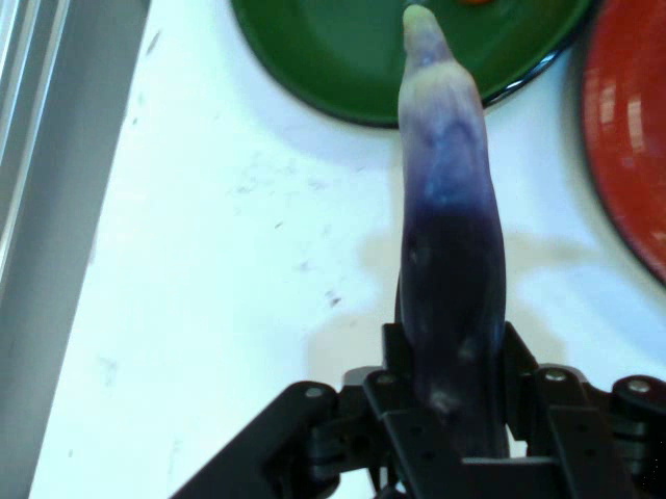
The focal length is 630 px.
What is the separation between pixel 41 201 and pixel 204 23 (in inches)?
6.75

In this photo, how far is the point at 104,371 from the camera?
1.470 ft

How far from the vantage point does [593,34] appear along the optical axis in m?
0.307

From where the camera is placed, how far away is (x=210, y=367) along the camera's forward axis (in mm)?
420

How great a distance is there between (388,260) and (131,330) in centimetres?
19.1

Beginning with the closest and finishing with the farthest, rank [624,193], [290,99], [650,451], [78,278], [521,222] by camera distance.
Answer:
[650,451], [624,193], [521,222], [290,99], [78,278]

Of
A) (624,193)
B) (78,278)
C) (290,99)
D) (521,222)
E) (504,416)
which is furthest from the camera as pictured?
(78,278)

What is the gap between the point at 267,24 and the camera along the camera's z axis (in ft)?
1.260

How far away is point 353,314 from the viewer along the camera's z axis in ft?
1.271

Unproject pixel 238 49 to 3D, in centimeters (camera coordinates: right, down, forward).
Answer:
(-6.2, -13.2, 41.7)

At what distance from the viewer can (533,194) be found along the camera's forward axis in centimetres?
35.3

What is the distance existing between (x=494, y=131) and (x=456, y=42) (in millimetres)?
57

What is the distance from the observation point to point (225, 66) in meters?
0.420

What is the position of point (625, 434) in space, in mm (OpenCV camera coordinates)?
(63, 40, 137)

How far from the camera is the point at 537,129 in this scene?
353 millimetres

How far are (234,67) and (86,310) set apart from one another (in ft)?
0.662

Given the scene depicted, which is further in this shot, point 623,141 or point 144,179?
point 144,179

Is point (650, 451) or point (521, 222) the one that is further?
point (521, 222)

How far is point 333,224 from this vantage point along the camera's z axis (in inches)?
15.46

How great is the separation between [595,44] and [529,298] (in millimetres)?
136

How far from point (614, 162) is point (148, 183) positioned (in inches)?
11.60

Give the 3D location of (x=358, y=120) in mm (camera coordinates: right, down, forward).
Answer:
(14, -73, 358)

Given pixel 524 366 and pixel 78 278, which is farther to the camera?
pixel 78 278
